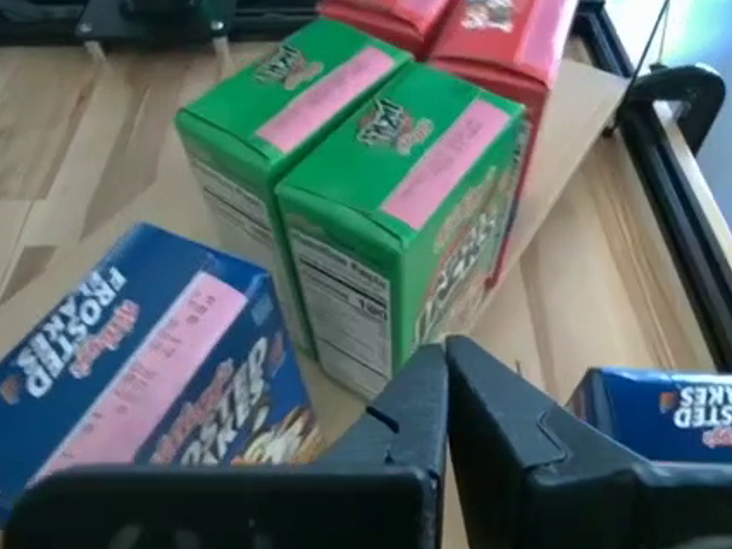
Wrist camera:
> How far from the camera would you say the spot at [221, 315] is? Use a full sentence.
The camera's distance to the spot at [221, 315] comes out to 12.9 centimetres.
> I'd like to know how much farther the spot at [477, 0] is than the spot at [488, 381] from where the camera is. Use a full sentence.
Compared with the spot at [488, 381], the spot at [477, 0] is farther from the lens by 12.1 centimetres.
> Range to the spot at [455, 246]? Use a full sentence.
The spot at [455, 246] lies at roughly 17.8 centimetres from the camera.
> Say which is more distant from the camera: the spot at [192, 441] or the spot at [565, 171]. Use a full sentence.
For the spot at [192, 441] versus the spot at [565, 171], the deeper object is the spot at [565, 171].
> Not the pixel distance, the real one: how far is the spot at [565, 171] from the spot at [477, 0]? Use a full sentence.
The direct distance between the spot at [565, 171] and the spot at [477, 0] works out to 14.7 centimetres.
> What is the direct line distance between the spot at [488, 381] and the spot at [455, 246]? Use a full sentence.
Measured in 3D, the distance from the spot at [488, 381] to the spot at [455, 246] is 10.0 centimetres.
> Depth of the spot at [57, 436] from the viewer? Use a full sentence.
The photo places the spot at [57, 436] at a depth of 11.2 centimetres.
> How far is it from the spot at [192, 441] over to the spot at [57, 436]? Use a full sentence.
The spot at [192, 441] and the spot at [57, 436] are 2.8 centimetres apart.
